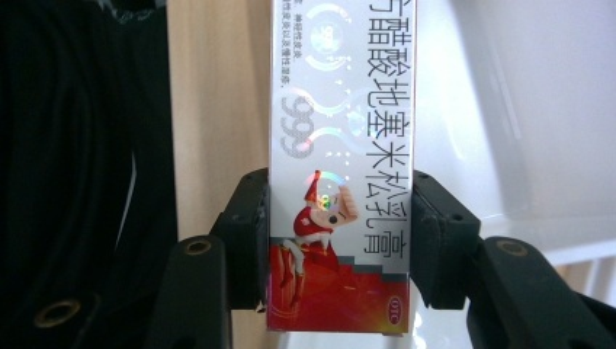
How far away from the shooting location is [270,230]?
0.298ft

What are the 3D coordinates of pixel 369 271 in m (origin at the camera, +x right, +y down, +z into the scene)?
(0.018, 0.027, 0.089)

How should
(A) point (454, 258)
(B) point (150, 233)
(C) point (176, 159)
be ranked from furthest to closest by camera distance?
(B) point (150, 233) → (C) point (176, 159) → (A) point (454, 258)

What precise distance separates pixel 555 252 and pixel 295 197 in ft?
0.87

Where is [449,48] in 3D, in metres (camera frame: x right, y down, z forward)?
(0.127, -0.112, 0.280)

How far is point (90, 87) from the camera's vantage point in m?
0.31

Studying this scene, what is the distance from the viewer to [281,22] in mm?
91

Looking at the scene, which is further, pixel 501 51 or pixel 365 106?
pixel 501 51

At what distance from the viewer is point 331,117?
91 millimetres

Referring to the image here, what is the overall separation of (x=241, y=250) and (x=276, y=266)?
0.067 ft

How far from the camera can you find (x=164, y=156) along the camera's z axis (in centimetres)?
32.1

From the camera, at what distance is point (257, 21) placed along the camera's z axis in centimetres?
27.6

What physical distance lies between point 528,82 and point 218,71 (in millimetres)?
271

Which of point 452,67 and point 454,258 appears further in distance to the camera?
point 452,67

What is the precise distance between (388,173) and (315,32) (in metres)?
0.05

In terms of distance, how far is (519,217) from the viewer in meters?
0.26

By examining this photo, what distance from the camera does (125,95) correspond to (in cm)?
33.0

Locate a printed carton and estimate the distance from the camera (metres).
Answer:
[340, 182], 0.090 metres
